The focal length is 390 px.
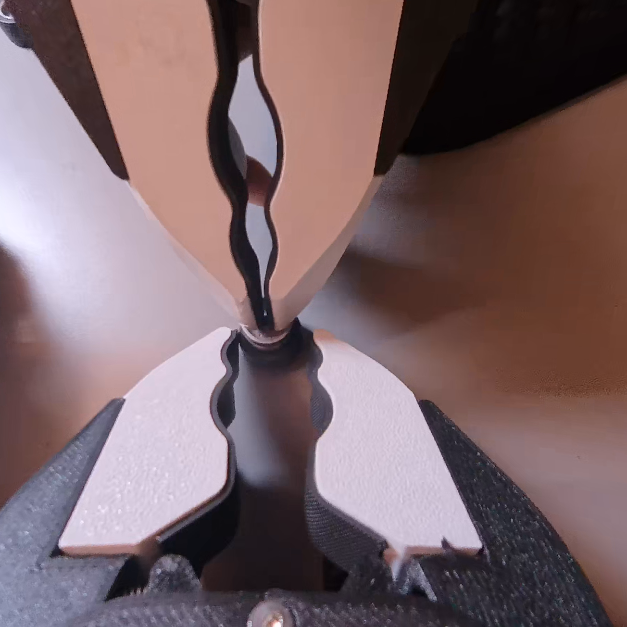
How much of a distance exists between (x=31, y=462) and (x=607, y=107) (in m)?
0.286

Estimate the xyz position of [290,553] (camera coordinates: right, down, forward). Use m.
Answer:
(-0.008, 0.081, 0.120)

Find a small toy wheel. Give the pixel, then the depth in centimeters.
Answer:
(264, 338), 13.2 centimeters

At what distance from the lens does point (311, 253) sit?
10.4cm

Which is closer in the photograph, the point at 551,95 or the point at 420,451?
the point at 420,451

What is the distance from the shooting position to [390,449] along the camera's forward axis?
80mm

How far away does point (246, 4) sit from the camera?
0.103m

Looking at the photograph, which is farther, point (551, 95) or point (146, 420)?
point (551, 95)

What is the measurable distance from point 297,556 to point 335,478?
0.069 metres

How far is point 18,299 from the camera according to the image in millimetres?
150

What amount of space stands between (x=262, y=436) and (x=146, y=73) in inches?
4.27

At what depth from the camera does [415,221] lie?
175 millimetres

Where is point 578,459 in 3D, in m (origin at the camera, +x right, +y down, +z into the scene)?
(0.090, 0.052, 0.139)

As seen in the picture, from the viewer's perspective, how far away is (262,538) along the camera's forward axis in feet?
0.396

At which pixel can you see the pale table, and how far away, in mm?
(512, 348), 155 mm

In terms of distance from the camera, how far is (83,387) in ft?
0.451

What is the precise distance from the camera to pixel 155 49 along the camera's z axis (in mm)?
81

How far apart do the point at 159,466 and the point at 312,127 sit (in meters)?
0.077
